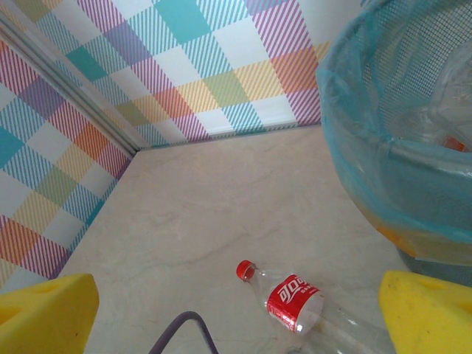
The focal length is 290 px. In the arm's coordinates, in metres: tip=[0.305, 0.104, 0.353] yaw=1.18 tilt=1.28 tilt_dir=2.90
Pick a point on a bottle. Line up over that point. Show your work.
Bottle: at (296, 302)
Spot straight below the gripper: below the picture
Offset right in the picture ≈ -0.054 m
Offset up in the picture ≈ 0.105 m
Picture right, in the arm's axes = (cos(yaw), sin(yaw)) = (cos(1.18), sin(1.18)) = (0.381, 0.925)
Picture up, in the arm's axes = (-sin(yaw), cos(yaw)) = (-0.925, 0.381)
Move = offset right * picture right + offset up * picture up = -0.054 * (0.381, 0.925) + 0.105 * (-0.925, 0.381) = (-0.118, -0.010) m
Target = tip + move = (0.305, 0.104) + (-0.118, -0.010) = (0.187, 0.094) m
Length of the move = sqrt((-0.118)^2 + (-0.010)^2) = 0.118 m
Lined up to begin with (within 0.02 m)? 0.118 >= 0.02, so no
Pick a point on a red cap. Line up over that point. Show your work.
Red cap: at (245, 271)
Spot straight below the gripper: below the picture
Offset right in the picture ≈ -0.130 m
Offset up in the picture ≈ 0.175 m
Picture right, in the arm's axes = (cos(yaw), sin(yaw)) = (cos(1.18), sin(1.18)) = (0.381, 0.925)
Picture up, in the arm's axes = (-sin(yaw), cos(yaw)) = (-0.925, 0.381)
Move = offset right * picture right + offset up * picture up = -0.130 * (0.381, 0.925) + 0.175 * (-0.925, 0.381) = (-0.211, -0.054) m
Target = tip + move = (0.305, 0.104) + (-0.211, -0.054) = (0.094, 0.050) m
Length of the move = sqrt((-0.211)^2 + (-0.054)^2) = 0.218 m
Lined up to begin with (within 0.02 m)? 0.218 >= 0.02, so no
